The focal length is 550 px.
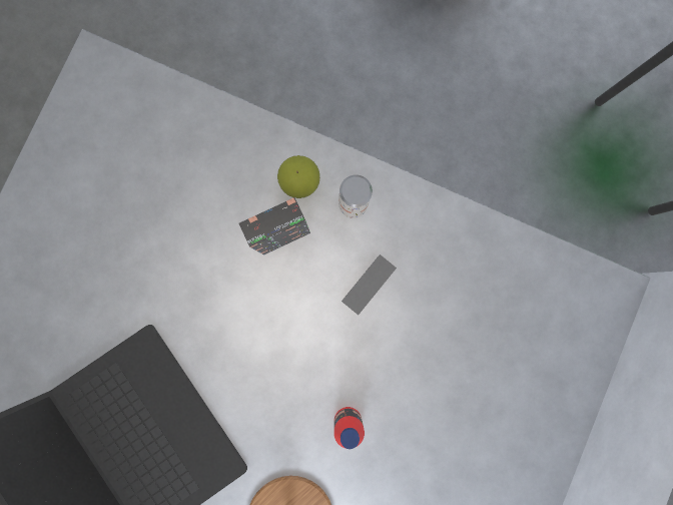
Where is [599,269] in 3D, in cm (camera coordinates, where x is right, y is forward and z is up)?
(48.7, 101.0, -3.0)

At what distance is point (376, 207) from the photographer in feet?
3.337

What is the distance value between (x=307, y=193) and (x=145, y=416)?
1.577 ft

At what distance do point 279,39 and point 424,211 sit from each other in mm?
987

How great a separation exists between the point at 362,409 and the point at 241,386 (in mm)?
219

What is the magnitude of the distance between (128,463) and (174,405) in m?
0.124

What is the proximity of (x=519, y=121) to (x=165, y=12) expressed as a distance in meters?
1.154

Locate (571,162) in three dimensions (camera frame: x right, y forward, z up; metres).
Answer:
(0.734, 1.707, 0.280)

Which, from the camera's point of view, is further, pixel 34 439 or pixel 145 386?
pixel 145 386

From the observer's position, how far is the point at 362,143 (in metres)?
1.708

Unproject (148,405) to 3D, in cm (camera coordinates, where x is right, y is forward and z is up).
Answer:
(-32.8, 97.7, -26.7)

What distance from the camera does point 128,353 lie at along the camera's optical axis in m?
0.984

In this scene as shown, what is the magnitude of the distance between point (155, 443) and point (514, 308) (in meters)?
0.681

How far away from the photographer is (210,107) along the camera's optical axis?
1.030 m

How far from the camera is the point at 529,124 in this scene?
5.627ft

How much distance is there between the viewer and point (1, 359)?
994mm

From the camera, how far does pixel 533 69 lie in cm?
172.8

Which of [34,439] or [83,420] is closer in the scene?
[34,439]

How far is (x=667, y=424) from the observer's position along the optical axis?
0.799m

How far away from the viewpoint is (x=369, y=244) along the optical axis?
1.012 meters
